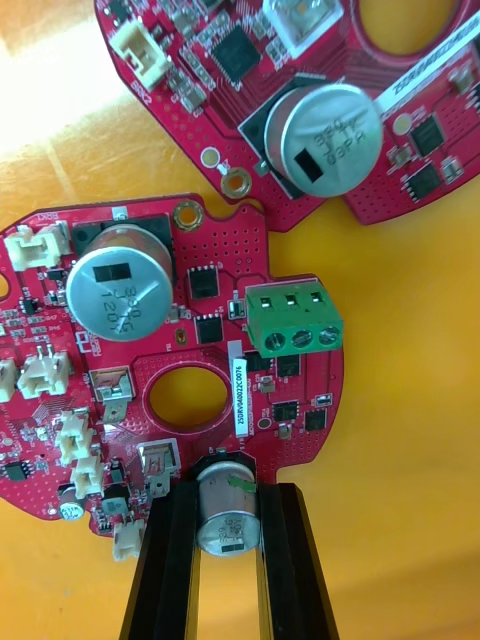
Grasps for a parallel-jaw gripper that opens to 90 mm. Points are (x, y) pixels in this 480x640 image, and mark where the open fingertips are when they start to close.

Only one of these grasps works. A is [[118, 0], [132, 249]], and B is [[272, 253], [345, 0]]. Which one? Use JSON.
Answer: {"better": "B", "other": "misses"}

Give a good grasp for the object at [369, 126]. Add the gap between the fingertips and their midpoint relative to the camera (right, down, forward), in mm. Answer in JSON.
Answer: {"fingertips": [[301, 246], [320, 11]], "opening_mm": 38, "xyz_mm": [14, -30, 68]}

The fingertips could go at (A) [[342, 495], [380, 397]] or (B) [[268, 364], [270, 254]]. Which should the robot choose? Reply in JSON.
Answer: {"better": "B", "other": "misses"}

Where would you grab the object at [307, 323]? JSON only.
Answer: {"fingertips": [[283, 374], [288, 238]]}

